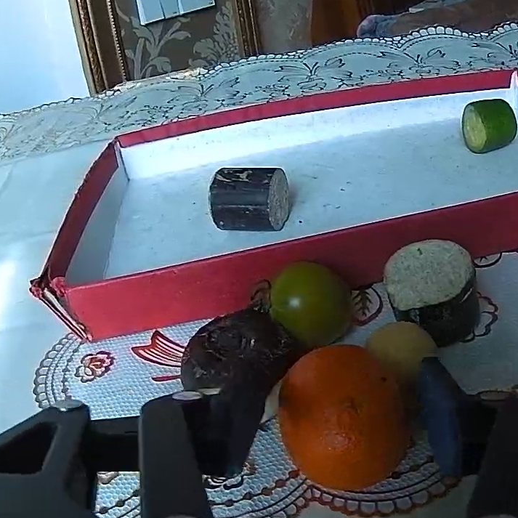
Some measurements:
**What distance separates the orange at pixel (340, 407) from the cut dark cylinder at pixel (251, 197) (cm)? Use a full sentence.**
The real-world distance between the orange at pixel (340, 407) and the cut dark cylinder at pixel (251, 197) is approximately 16cm.

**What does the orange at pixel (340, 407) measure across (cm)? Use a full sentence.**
The width across the orange at pixel (340, 407) works out to 3cm.

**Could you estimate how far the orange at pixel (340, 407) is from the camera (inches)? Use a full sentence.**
The z-distance from the camera to the orange at pixel (340, 407) is 5in.

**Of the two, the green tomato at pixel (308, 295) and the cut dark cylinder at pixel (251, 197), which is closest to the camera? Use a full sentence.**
Checking the green tomato at pixel (308, 295) against the cut dark cylinder at pixel (251, 197), the one with less depth is the green tomato.

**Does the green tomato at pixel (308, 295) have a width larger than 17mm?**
yes

